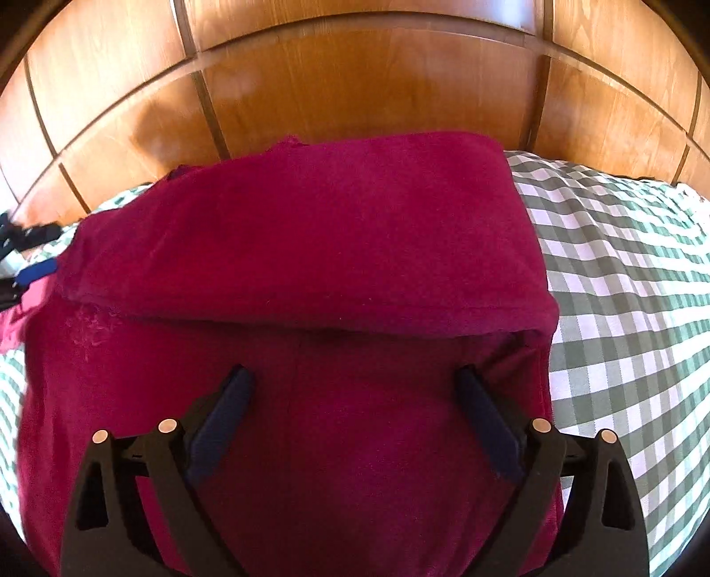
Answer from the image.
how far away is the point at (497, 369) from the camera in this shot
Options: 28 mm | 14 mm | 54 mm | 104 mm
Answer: 104 mm
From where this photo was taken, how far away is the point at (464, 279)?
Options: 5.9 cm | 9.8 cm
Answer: 9.8 cm
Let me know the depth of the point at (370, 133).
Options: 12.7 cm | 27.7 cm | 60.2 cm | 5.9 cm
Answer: 27.7 cm
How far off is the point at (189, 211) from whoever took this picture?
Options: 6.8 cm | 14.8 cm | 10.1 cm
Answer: 14.8 cm
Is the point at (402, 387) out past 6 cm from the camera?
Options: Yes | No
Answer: Yes
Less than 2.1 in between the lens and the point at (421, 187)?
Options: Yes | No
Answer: No
